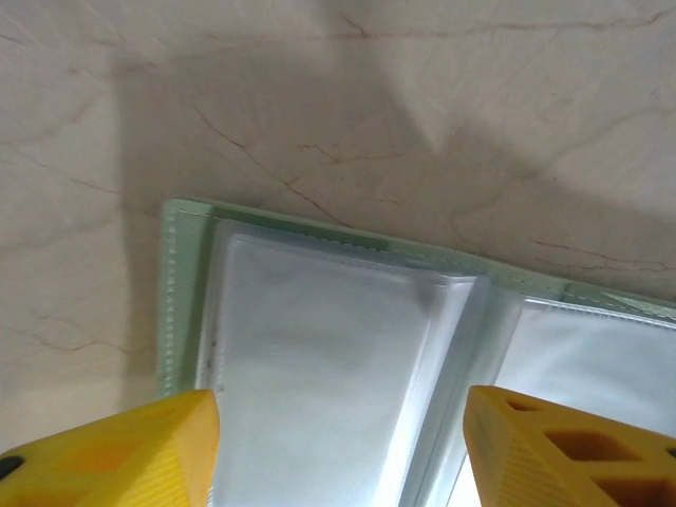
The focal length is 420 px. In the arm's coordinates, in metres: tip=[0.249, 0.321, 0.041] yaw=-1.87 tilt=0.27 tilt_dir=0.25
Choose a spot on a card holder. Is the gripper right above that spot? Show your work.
Card holder: at (317, 339)
Where the gripper would land: (347, 376)
Gap right in the picture ~ -0.007 m
Gap up in the picture ~ 0.010 m
Picture right, in the arm's axes = (cos(yaw), sin(yaw)) = (cos(-1.87), sin(-1.87)) = (-0.295, -0.956)
Picture up, in the arm's axes = (-sin(yaw), cos(yaw)) = (0.956, -0.295)
Move = gap right * picture right + gap up * picture up = -0.007 * (-0.295, -0.956) + 0.010 * (0.956, -0.295) = (0.012, 0.004) m
Goal = tip + move = (0.249, 0.321) + (0.012, 0.004) = (0.261, 0.325) m
Distance to move = sqrt(0.012**2 + 0.004**2) = 0.013 m
Lined up (within 0.02 m)? 0.013 < 0.02, so yes
